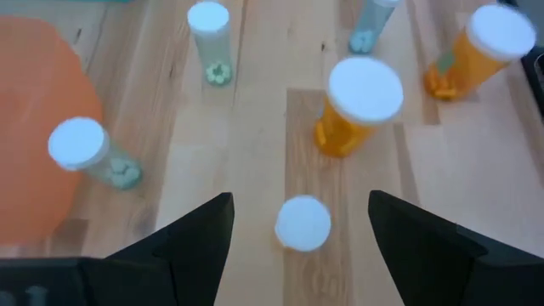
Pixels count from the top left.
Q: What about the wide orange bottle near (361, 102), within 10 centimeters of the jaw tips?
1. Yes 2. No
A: 1
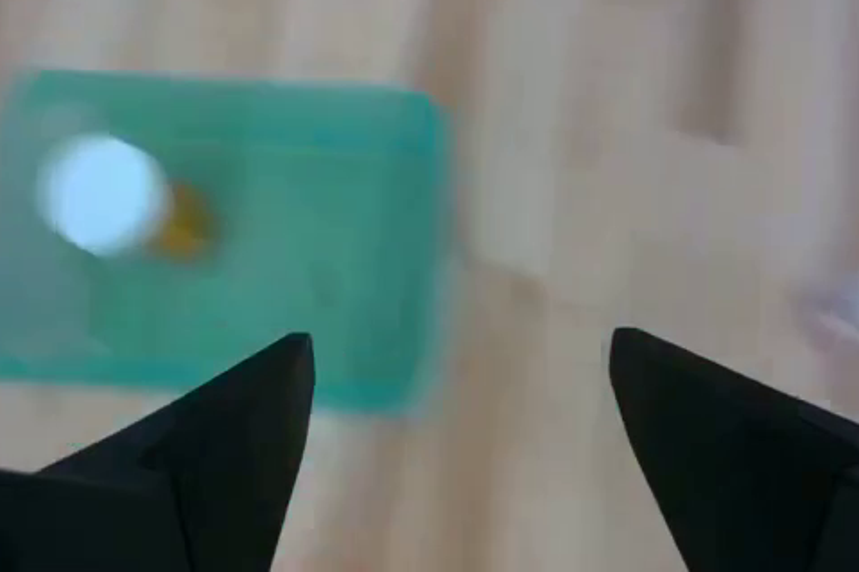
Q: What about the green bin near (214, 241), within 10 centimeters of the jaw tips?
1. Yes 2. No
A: 2
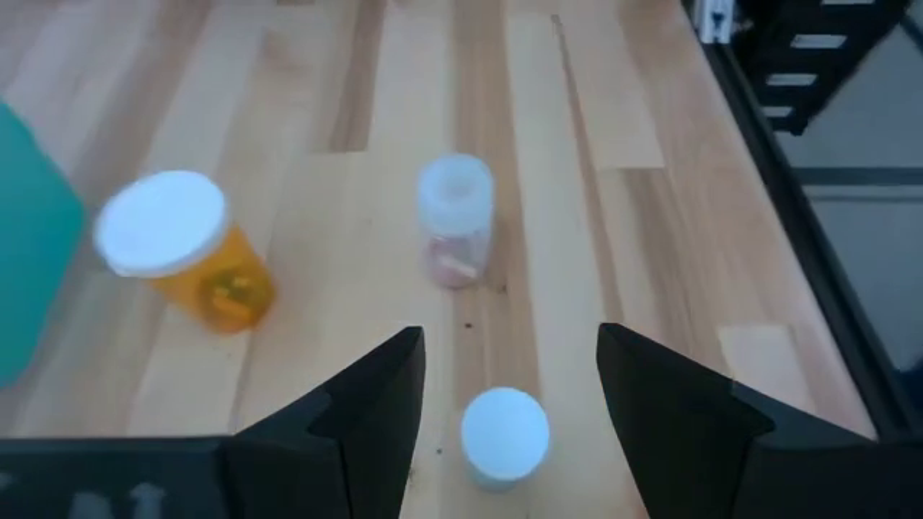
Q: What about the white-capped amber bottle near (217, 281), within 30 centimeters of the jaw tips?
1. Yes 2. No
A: 1
